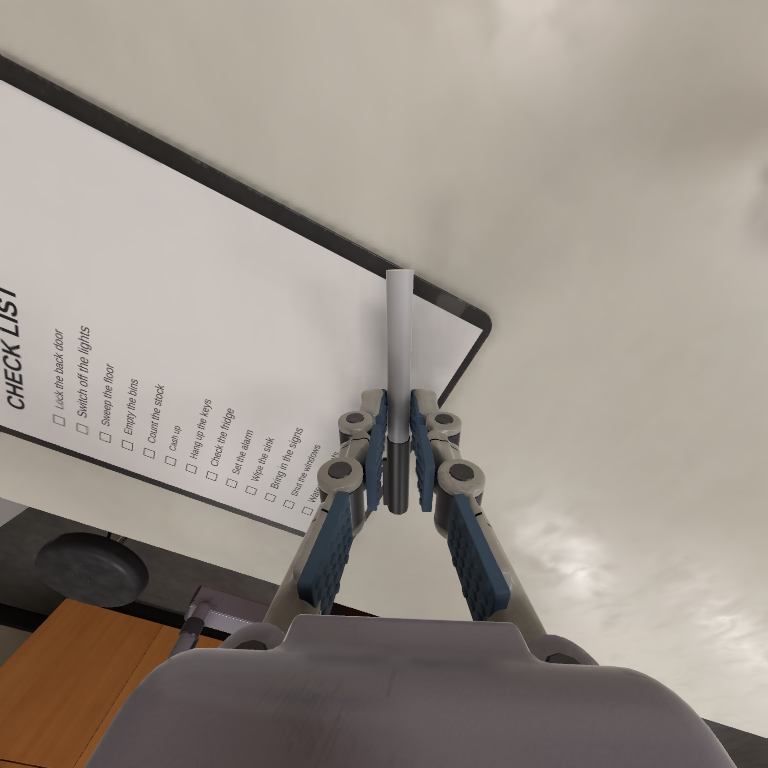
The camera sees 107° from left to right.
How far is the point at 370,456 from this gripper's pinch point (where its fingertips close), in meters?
0.04

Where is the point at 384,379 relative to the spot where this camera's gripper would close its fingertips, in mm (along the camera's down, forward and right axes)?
(-23, 39, -7)

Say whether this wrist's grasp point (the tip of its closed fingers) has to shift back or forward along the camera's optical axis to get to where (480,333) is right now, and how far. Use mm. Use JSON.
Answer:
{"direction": "forward", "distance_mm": 25}

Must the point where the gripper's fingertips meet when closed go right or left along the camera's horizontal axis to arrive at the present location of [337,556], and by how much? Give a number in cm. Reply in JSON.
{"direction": "left", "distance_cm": 2.0}

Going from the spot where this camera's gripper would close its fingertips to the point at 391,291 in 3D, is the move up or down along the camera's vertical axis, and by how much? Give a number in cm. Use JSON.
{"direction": "up", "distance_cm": 5.9}

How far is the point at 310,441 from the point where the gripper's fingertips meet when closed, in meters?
0.09

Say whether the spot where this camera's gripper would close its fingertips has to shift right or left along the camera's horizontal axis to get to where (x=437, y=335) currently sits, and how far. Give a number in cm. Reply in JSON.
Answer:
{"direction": "right", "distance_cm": 2.4}

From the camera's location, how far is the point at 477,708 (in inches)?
1.36

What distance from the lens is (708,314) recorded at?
0.16m

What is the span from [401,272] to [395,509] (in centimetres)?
13.2

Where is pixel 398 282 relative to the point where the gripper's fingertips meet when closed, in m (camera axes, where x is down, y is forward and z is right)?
(-0.062, -0.022, -0.001)

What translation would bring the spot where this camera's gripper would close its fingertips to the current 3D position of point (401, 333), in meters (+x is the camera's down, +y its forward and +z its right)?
(-0.042, -0.013, 0.001)

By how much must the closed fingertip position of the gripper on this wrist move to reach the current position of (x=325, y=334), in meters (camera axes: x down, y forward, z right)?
(-0.049, 0.028, -0.042)

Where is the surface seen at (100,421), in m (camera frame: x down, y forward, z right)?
(0.026, 0.200, -0.199)

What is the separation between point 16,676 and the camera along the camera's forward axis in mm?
1493

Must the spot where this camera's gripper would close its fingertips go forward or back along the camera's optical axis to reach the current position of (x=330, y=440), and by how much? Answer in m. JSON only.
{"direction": "forward", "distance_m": 0.060}

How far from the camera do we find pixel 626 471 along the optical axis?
0.675 feet

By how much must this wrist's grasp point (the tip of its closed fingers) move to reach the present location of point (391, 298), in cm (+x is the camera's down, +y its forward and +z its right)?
(-5.6, -1.8, -0.4)
